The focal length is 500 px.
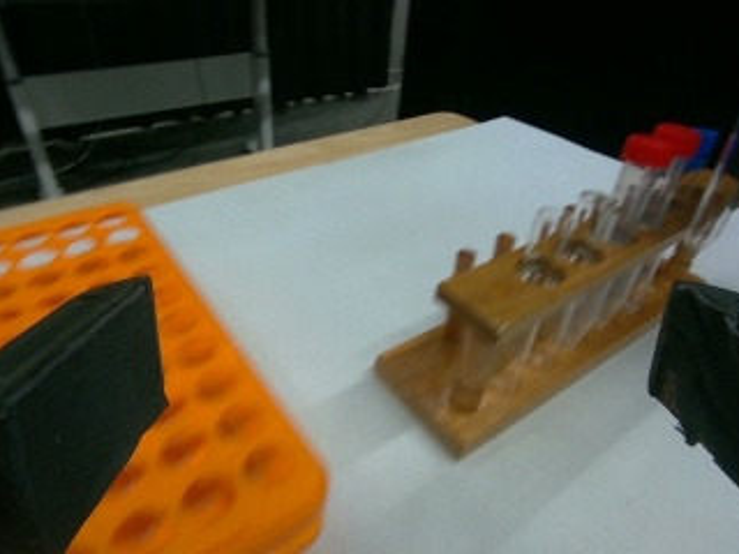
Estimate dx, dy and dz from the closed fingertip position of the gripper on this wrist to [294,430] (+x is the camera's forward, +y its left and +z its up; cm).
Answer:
(7.8, 3.6, -5.1)

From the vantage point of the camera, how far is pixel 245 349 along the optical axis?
11.39 inches

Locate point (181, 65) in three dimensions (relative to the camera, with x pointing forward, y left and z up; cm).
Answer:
(160.4, 61.0, 68.4)

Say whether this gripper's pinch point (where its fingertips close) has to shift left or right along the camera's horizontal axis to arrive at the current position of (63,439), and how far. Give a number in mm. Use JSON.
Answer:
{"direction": "left", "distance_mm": 46}

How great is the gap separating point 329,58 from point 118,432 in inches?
101.27

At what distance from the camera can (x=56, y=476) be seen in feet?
0.205

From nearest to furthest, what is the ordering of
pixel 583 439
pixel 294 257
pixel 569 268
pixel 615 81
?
1. pixel 569 268
2. pixel 583 439
3. pixel 294 257
4. pixel 615 81

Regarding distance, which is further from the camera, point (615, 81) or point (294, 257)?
point (615, 81)

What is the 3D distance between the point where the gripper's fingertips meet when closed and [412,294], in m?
0.229

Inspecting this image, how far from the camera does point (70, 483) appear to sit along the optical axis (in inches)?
2.56

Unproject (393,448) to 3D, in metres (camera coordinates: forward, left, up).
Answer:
(0.243, -0.012, -0.083)

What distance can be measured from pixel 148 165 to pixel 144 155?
0.084 meters

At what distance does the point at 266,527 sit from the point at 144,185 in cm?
40.4

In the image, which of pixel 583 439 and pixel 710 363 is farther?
pixel 583 439

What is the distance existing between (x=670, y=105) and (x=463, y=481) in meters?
0.969

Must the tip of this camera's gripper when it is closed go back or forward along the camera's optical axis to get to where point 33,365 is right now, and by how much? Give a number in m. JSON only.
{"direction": "back", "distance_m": 0.054}

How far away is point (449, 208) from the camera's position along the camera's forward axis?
0.443 meters

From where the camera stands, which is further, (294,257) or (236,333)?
(294,257)

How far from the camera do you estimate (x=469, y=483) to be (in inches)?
9.11

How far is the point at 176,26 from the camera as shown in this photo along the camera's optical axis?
185.5 centimetres

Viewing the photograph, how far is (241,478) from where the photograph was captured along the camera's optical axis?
0.173 meters

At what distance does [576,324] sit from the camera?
27.0 centimetres

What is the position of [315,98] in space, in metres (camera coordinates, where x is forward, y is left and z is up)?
(2.471, 0.270, 0.884)

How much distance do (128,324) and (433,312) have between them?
0.865 feet

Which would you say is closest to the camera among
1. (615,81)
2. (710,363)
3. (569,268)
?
(710,363)

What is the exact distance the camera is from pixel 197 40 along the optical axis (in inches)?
76.08

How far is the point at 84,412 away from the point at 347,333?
0.790 feet
